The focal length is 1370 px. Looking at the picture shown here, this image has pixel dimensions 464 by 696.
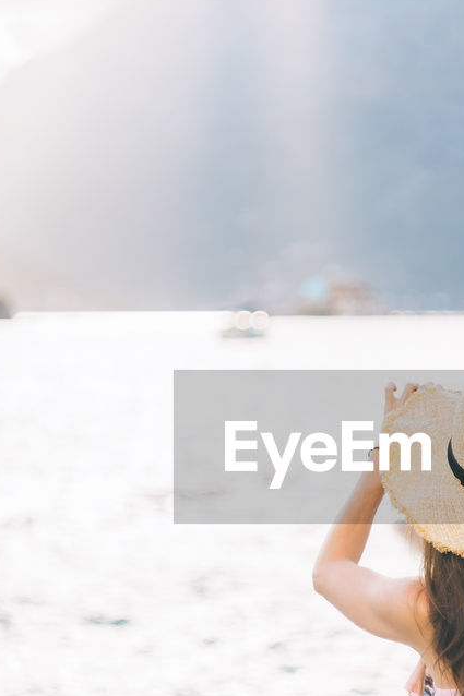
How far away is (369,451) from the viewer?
2.78 metres

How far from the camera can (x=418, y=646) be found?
2.59 m

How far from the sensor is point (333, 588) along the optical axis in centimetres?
264

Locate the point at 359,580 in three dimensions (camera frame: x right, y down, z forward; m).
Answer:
(0.25, 0.45, 2.62)

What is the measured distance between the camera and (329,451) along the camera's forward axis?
55.7 meters

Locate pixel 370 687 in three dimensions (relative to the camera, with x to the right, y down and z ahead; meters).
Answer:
(1.53, 3.77, 14.91)

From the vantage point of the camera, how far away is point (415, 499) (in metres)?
2.50

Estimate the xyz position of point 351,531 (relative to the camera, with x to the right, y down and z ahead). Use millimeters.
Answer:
(234, 363, 2675)

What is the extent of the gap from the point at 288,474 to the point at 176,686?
91.0ft

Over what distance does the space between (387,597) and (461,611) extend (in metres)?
0.15

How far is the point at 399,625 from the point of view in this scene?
8.41 ft

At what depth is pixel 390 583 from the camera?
261cm

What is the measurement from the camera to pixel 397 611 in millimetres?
2550

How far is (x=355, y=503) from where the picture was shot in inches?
104

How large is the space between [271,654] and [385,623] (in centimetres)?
1472
